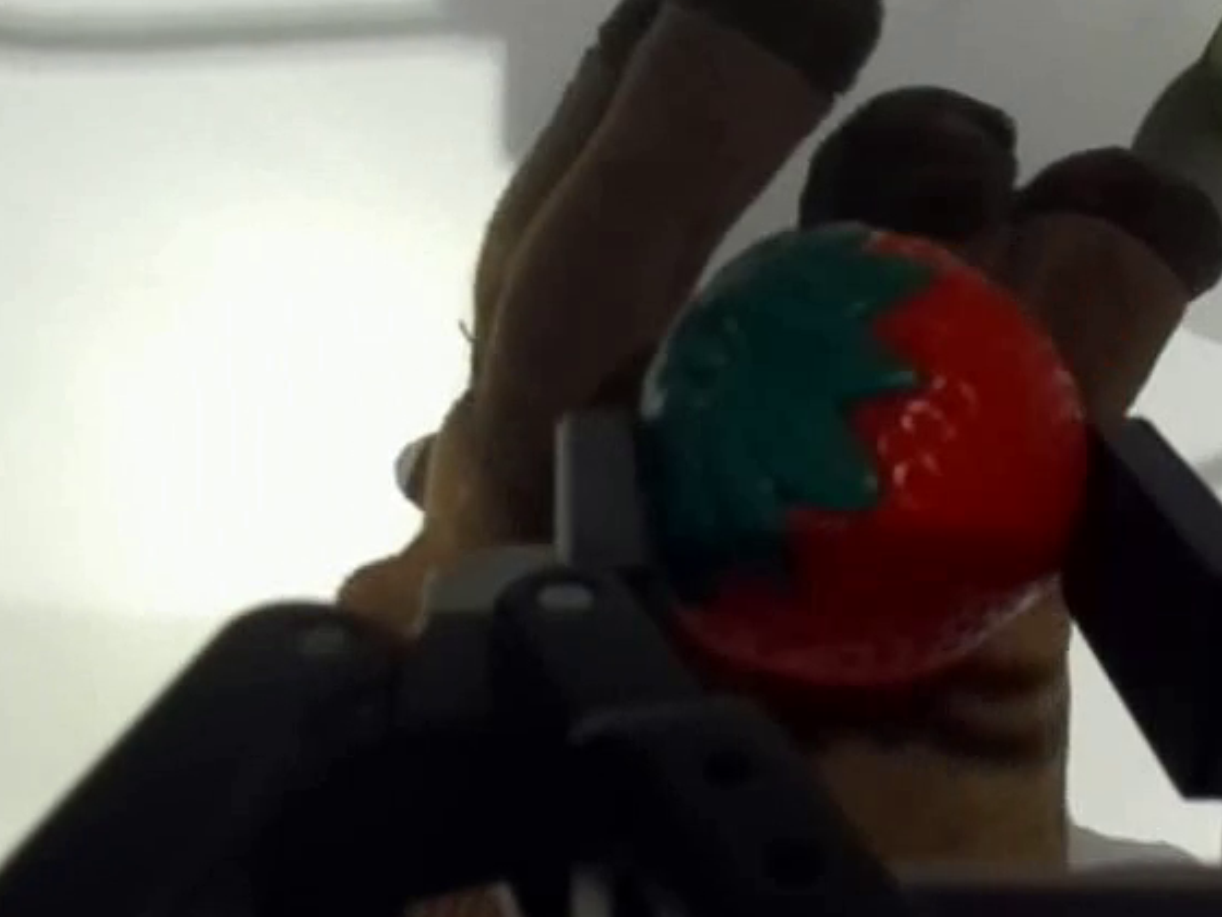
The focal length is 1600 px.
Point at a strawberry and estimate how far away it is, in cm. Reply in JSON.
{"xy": [858, 396], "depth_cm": 15.0}
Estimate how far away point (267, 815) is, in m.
0.098
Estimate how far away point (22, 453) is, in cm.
28.3
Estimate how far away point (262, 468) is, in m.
0.284
